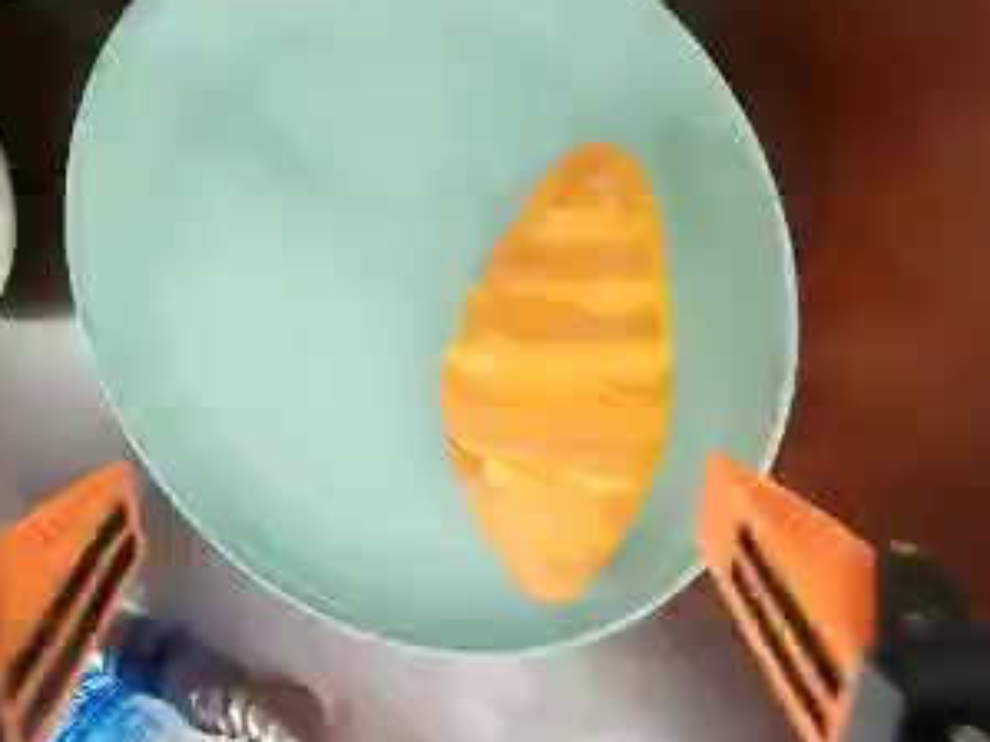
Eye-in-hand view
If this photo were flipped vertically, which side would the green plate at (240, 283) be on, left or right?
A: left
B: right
A
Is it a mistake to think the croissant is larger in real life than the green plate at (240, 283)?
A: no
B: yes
B
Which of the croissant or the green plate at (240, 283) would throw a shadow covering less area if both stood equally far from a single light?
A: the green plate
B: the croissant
B
